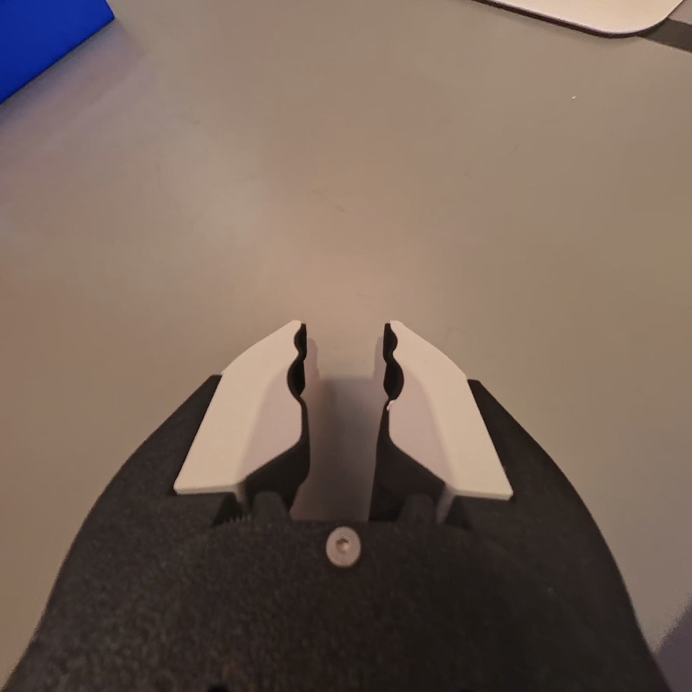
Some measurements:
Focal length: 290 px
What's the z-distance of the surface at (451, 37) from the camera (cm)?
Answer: 23.7 cm
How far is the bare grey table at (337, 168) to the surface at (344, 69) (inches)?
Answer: 4.3 in
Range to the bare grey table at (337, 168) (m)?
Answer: 0.217 m
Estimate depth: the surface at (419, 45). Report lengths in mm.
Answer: 241 mm
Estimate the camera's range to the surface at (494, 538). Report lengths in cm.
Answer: 5.4 cm
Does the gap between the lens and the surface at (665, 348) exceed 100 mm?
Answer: yes
